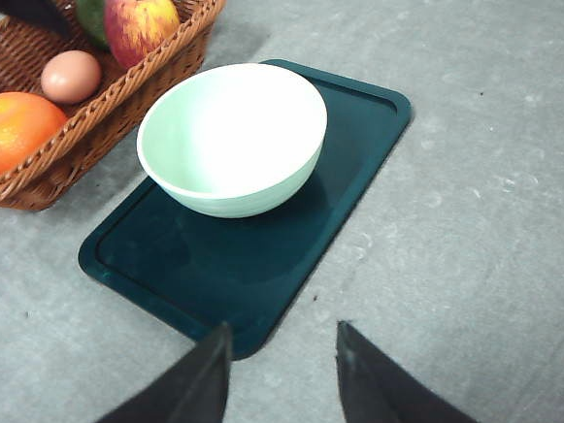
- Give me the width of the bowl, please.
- 13.0 centimeters.
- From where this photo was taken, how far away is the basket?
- 42.5 centimeters.
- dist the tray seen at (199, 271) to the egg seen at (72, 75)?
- 22.7 centimeters.
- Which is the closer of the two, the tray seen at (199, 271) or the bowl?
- The tray.
